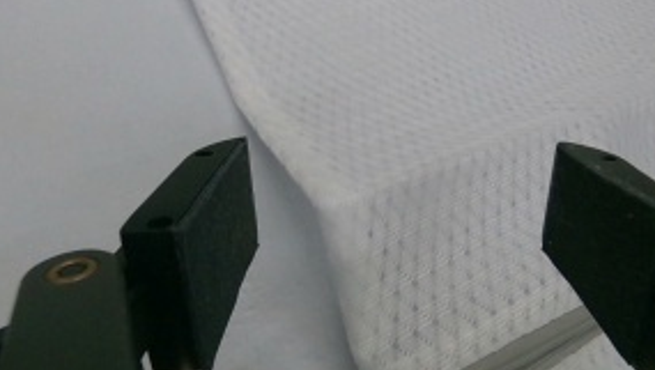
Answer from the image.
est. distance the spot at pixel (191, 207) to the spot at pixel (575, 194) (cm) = 7.2
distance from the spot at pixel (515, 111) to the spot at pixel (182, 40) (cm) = 14.6
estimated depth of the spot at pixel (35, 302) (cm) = 7.0
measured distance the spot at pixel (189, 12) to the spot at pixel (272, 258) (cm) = 12.1
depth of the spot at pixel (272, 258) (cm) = 16.0
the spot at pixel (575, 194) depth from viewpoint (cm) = 9.4
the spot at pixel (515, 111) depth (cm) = 21.6
